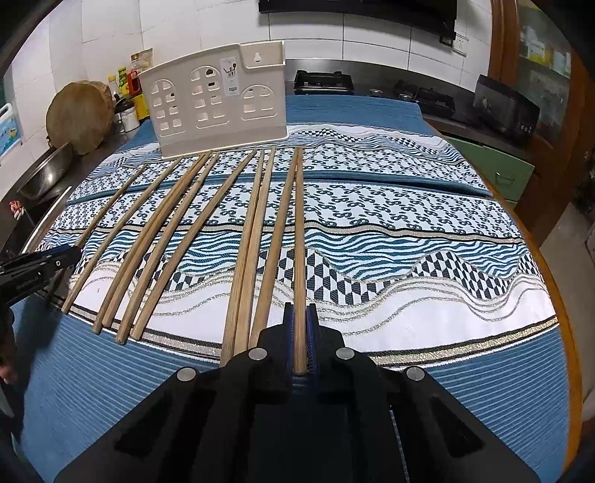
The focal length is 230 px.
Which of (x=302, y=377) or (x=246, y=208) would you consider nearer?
(x=302, y=377)

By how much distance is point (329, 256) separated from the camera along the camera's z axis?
0.16 metres

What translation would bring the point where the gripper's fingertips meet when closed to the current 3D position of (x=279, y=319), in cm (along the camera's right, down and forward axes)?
(-1.1, 0.2, 0.0)

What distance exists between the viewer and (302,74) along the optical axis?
2.231ft

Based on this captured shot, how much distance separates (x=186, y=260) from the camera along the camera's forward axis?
0.16 meters

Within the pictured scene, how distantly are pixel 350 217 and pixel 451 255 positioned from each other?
0.09m

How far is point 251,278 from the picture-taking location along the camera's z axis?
146 millimetres

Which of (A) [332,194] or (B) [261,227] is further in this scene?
(A) [332,194]

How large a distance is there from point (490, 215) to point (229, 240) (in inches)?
10.73

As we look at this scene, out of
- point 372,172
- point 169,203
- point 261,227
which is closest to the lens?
point 261,227

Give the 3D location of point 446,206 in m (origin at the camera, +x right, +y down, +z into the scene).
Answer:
(0.151, -0.047, 0.192)

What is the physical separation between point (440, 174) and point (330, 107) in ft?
0.85

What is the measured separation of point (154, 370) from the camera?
10.7 centimetres

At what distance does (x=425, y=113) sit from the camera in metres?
0.54

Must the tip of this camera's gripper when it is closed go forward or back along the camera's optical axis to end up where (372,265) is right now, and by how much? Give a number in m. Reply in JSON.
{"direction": "forward", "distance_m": 0.022}

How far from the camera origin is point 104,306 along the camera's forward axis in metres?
0.13

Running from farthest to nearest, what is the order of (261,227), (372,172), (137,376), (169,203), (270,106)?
(270,106)
(372,172)
(169,203)
(261,227)
(137,376)

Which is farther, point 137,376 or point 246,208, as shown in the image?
point 246,208

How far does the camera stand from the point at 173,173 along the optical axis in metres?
0.24

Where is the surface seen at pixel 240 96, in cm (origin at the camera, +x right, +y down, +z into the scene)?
(-6.8, -19.0, 22.4)

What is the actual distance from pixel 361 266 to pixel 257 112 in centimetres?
22.8

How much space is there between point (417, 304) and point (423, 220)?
87mm

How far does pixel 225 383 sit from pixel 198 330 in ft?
0.25

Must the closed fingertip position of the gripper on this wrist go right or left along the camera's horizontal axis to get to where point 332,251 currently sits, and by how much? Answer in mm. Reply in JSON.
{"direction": "right", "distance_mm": 24}

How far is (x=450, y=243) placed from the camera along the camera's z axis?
162 millimetres

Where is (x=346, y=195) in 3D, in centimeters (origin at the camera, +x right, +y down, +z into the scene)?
(4.5, -5.3, 20.1)

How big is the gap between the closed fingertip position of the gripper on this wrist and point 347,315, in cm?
2.9
